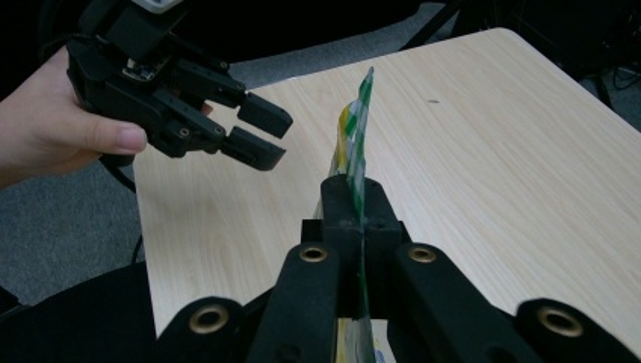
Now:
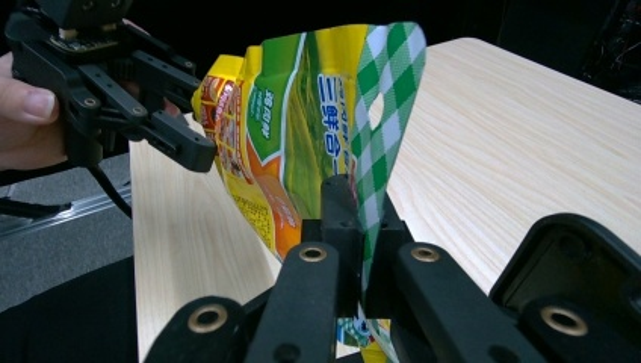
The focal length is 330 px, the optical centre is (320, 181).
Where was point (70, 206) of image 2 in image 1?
hidden
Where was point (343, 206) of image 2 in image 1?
on the gripper
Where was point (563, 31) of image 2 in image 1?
out of view
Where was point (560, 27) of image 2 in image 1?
out of view
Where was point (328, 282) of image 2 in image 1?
on the gripper
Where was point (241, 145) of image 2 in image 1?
hidden
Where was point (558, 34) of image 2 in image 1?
out of view
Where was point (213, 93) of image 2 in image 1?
moved
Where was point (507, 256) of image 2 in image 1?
hidden
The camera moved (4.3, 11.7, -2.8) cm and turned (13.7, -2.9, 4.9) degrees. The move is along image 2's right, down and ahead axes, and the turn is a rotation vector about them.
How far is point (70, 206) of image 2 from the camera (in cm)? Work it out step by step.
Same point in image 1: hidden, so can't triangulate
Estimated depth ≈ 121.3 cm
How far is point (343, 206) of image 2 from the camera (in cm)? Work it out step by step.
Same point in image 1: it moves with the camera, so can't triangulate
Estimated depth ≈ 9.0 cm
